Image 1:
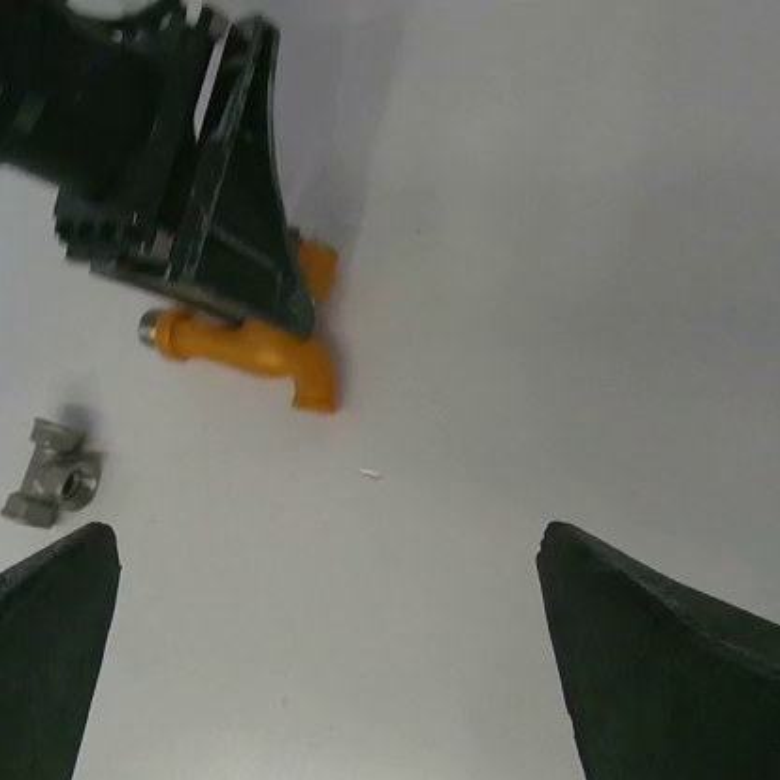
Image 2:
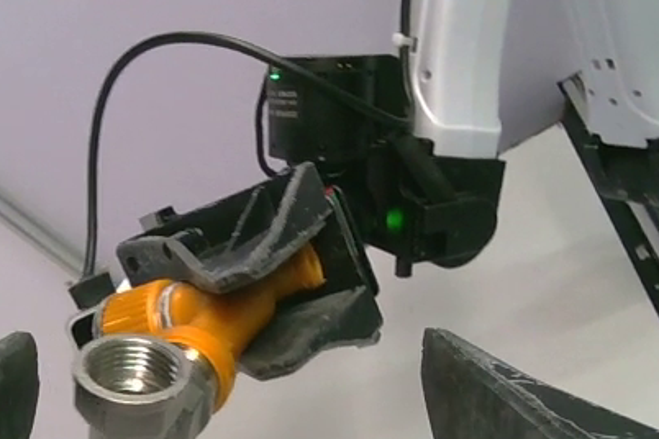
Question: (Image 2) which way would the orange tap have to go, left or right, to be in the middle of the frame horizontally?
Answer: right

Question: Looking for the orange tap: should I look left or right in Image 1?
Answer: left

